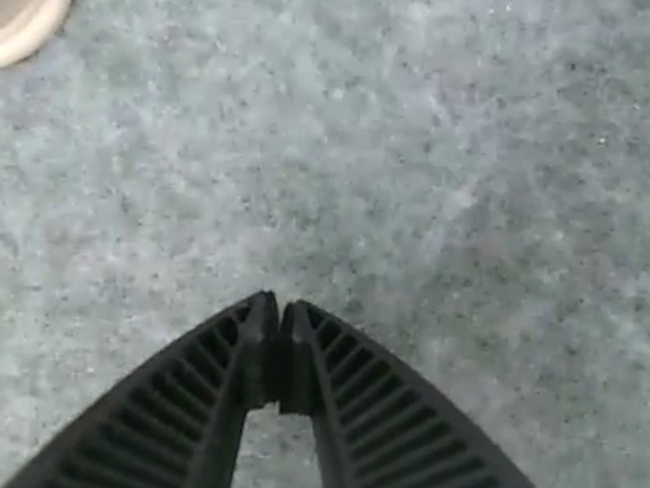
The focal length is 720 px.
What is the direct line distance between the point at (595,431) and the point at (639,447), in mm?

9 mm

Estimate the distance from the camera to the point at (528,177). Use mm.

140 mm

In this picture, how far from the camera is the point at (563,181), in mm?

140 mm

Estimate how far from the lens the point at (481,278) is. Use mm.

139 mm

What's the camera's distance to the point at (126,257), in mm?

137 mm

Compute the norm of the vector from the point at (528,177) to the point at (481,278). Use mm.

22 mm

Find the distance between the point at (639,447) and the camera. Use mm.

139 mm

